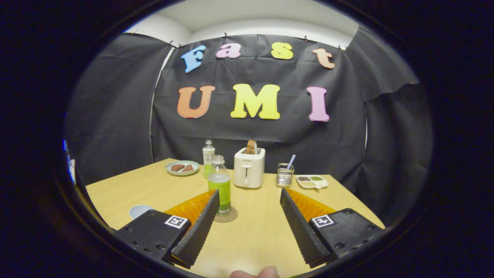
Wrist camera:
To get the small dish at <309, 182> to the position of the bottle at <218, 177>, move it in camera terms 36.5 centimeters to the left, 12.5 centimeters up and 23.6 centimeters back.
Seen from the camera, the offset of the small dish at <309, 182> from the white toaster at <247, 162> is 29.7 centimeters to the right, 12.4 centimeters down and 1.3 centimeters forward.
